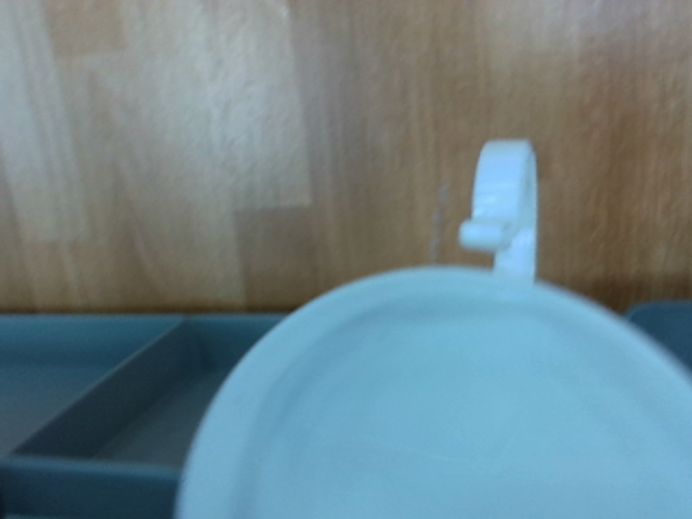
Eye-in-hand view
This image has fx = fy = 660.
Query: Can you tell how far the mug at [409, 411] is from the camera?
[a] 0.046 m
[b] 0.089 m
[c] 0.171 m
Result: [b] 0.089 m
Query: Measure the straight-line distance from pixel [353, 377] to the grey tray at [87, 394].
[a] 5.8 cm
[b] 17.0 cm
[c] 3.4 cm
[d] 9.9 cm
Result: [d] 9.9 cm
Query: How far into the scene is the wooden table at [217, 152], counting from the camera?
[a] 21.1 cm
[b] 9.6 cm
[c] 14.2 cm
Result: [a] 21.1 cm
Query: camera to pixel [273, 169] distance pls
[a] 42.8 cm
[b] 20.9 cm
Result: [b] 20.9 cm
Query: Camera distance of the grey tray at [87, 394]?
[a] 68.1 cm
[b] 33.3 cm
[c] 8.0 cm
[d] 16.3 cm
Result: [d] 16.3 cm
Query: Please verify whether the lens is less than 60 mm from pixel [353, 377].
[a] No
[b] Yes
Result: [a] No
